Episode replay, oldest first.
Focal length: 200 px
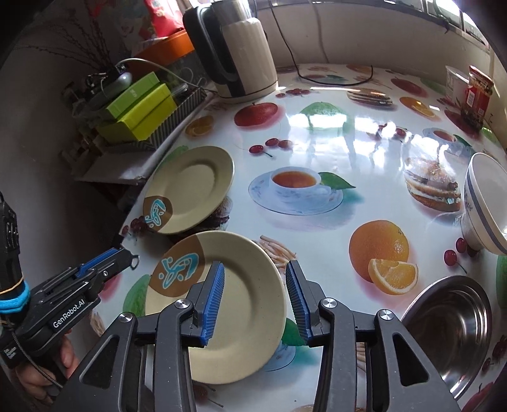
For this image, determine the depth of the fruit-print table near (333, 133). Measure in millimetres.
245 mm
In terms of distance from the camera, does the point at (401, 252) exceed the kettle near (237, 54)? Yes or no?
No
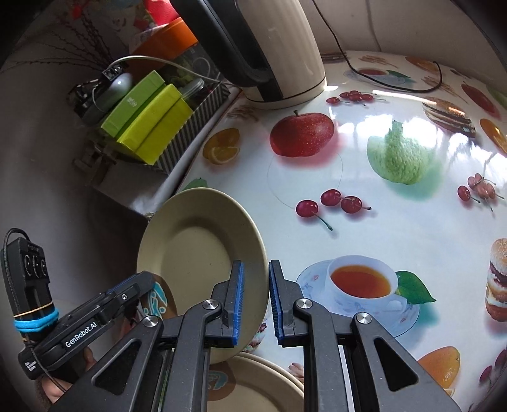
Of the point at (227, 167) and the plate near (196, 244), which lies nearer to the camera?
The plate near (196, 244)
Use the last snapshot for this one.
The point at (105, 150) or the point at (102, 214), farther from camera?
The point at (102, 214)
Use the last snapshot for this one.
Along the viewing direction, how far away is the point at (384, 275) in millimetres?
124 mm
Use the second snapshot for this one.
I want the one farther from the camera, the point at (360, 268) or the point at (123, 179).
The point at (123, 179)
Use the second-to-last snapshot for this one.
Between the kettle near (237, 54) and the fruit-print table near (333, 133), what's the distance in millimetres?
234 mm
